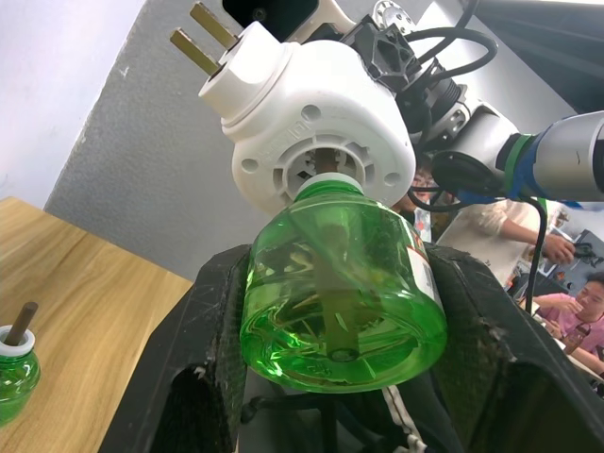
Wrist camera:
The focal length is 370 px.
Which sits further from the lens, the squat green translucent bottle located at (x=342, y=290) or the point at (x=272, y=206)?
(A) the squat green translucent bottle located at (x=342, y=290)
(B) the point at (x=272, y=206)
(B)

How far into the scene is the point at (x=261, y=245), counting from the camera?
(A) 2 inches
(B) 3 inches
(B)

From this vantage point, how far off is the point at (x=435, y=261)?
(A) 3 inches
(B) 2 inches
(A)

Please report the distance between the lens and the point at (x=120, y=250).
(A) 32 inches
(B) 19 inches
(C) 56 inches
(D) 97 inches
(B)

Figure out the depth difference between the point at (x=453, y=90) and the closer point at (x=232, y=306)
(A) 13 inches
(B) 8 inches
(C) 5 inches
(B)

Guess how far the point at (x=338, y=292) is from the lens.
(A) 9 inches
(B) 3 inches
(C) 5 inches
(B)

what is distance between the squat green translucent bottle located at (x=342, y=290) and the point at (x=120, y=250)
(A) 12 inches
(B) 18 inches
(B)

